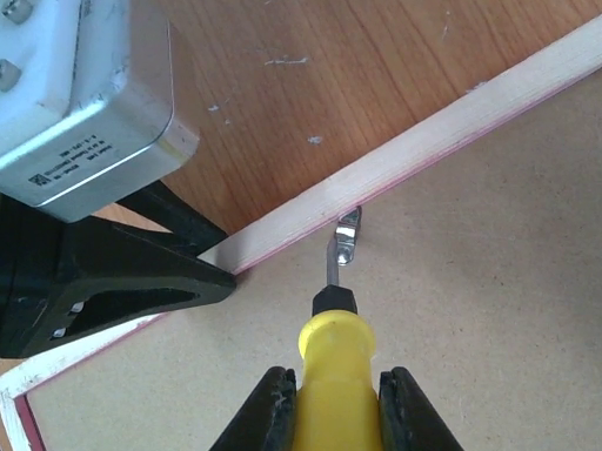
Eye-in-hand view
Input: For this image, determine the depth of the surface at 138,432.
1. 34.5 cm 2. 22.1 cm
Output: 2. 22.1 cm
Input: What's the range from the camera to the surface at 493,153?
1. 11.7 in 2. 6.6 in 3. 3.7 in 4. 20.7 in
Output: 2. 6.6 in
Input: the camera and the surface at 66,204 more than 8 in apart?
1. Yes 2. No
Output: 2. No
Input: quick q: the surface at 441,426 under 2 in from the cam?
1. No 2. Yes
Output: 1. No
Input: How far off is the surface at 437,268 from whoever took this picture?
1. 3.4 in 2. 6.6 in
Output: 2. 6.6 in
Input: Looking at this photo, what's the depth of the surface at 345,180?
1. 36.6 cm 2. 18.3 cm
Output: 2. 18.3 cm
